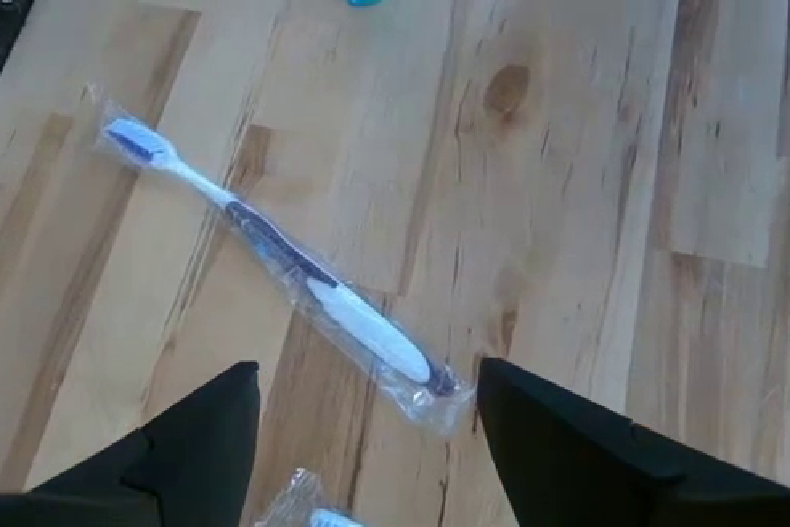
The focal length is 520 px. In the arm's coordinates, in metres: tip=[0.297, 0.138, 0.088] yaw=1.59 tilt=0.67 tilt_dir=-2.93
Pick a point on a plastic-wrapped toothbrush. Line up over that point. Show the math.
Plastic-wrapped toothbrush: pixel (419, 383)
Going straight down, the gripper lands at: (395, 410)
Gap right in the picture ≈ 0.010 m
Gap up in the picture ≈ 0.010 m
Picture right, in the arm's axes = (cos(yaw), sin(yaw)) = (cos(1.59), sin(1.59)) = (-0.019, 1.000)
Picture up, in the arm's axes = (-sin(yaw), cos(yaw)) = (-1.000, -0.019)
Move = gap right × picture right + gap up × picture up = 0.010 × (-0.019, 1.000) + 0.010 × (-1.000, -0.019) = (-0.010, 0.010) m
Target = tip + move = (0.297, 0.138) + (-0.010, 0.010) = (0.287, 0.148) m
Length of the move = √((-0.010)² + 0.010²) = 0.014 m
Lined up before the move (within 0.02 m)? 0.014 < 0.02, so yes
